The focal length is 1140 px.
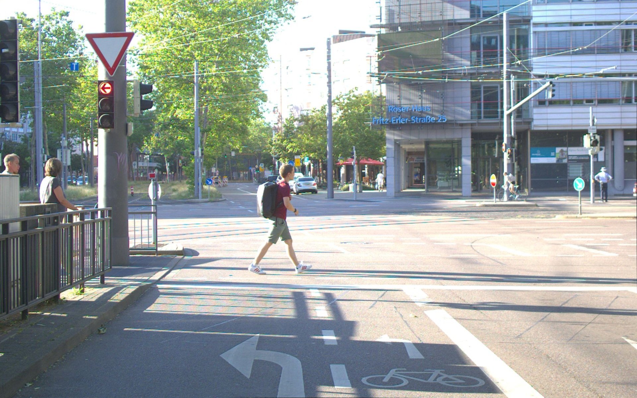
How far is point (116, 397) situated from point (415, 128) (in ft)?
227

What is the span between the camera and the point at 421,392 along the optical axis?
26.6 ft

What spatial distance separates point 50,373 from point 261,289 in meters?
6.76

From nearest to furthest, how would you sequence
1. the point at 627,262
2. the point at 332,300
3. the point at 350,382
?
the point at 350,382
the point at 332,300
the point at 627,262

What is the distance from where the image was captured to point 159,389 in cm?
809

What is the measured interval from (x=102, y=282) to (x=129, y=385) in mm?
7378

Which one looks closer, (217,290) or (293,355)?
(293,355)

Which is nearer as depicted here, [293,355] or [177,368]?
[177,368]

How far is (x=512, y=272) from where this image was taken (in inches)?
726

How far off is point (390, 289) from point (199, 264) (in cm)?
524

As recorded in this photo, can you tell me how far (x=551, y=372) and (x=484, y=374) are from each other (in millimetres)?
612

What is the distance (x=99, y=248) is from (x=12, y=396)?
265 inches

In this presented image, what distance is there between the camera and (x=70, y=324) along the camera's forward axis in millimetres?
10765

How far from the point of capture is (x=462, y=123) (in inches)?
2959

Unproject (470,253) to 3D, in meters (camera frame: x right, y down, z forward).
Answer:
(3.09, 1.17, 22.85)

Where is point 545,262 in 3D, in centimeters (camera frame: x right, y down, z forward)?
(419, 122, 2077)

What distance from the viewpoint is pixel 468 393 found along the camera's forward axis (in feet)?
26.4

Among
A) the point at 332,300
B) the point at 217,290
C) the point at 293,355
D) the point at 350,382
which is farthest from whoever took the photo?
the point at 217,290

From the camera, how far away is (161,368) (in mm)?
8911

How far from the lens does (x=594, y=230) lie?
3113 centimetres

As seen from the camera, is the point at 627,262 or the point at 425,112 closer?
the point at 627,262

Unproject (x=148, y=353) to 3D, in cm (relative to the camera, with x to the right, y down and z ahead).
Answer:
(-143, 134, 967)

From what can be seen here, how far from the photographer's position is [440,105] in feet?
247
